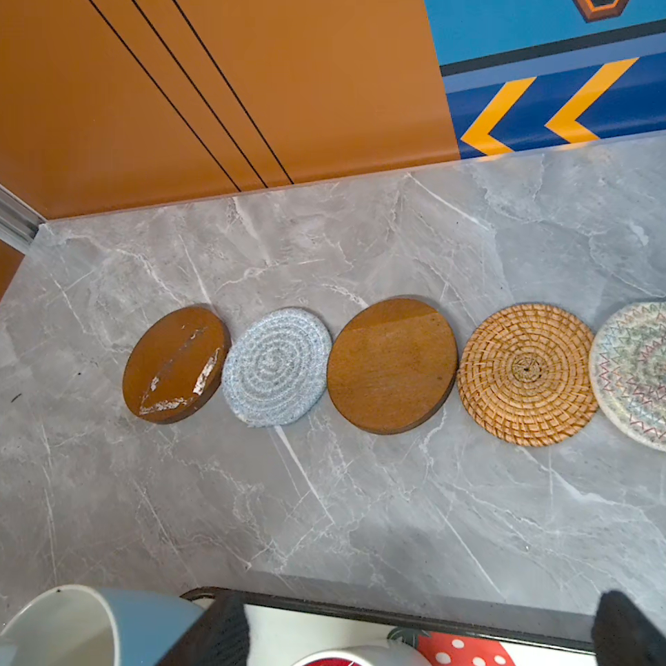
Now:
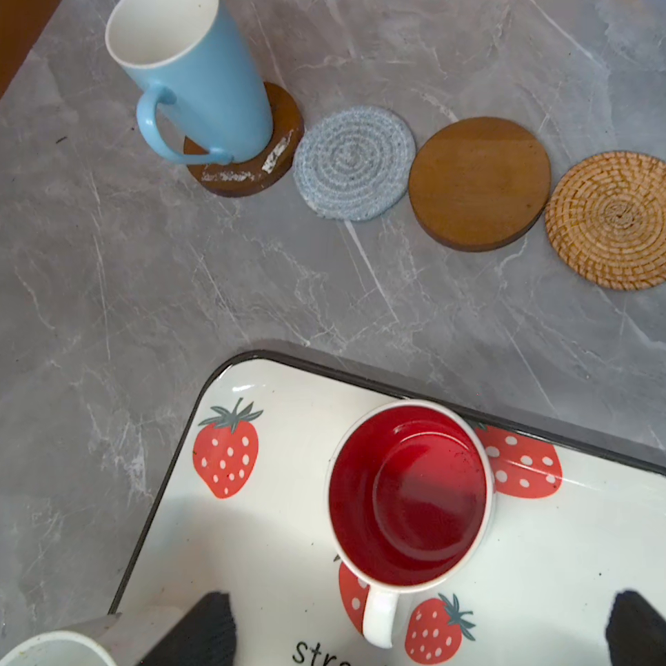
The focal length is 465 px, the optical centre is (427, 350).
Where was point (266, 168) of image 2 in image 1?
[197, 390]
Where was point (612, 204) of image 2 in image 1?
[518, 359]
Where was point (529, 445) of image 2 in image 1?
[478, 645]
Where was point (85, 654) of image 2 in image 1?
out of view
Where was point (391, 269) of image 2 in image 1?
[322, 468]
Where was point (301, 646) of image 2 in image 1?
out of view
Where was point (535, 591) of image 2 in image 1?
out of view
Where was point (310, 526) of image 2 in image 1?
out of view
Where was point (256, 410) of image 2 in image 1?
hidden
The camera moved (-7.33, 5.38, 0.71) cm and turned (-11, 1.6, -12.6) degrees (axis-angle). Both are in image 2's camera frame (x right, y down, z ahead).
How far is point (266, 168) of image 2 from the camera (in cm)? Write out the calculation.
In image 1: (197, 390)
Lens distortion: small, but non-square pixels can throw off triangulation
Depth by eye ≈ 39.3 cm
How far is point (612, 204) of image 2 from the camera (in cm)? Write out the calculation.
In image 1: (518, 359)
Lens distortion: small, but non-square pixels can throw off triangulation
Depth by eye ≈ 34.2 cm
